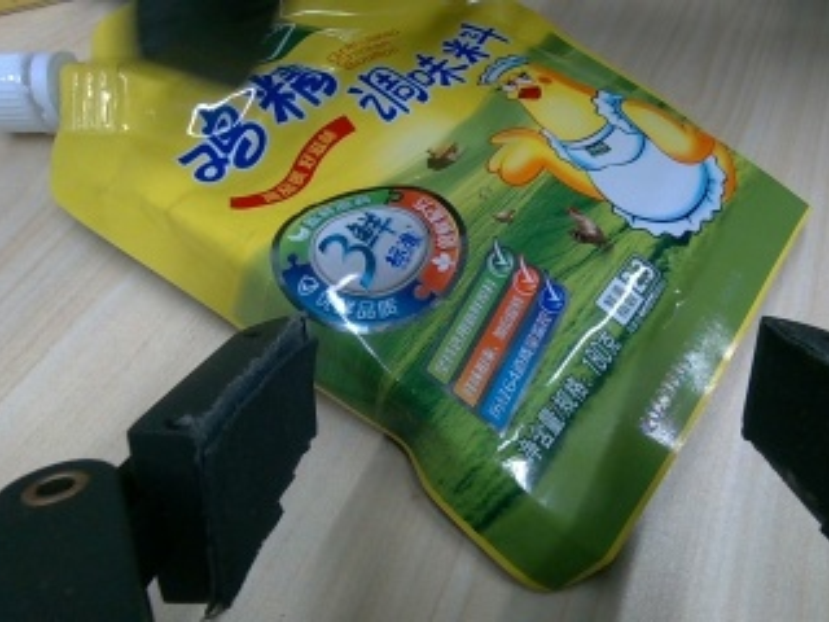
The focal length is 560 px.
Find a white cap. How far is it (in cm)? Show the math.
Position in the image: (11, 81)
Edges: (18, 55), (18, 130)
Size in the image = 130 - 55 = 75 px
Real size: about 1.9 cm
Distance from the camera = focal length * real size / size in the image = 560 * 1.9 / 75 = 14.2 cm
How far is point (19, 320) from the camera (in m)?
0.131
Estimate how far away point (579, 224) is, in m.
0.136
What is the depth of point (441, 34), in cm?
16.9
